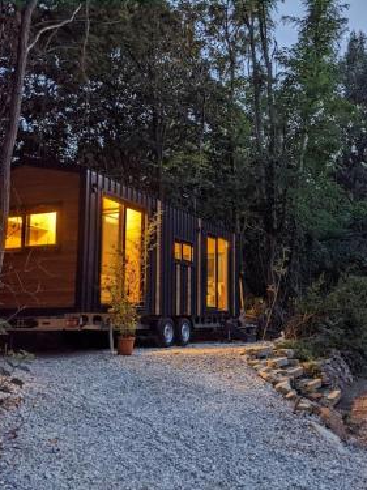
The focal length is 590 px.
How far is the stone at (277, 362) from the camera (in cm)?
728.5
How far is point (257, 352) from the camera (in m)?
7.77
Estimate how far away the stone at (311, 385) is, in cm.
677.9
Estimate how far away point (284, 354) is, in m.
7.74
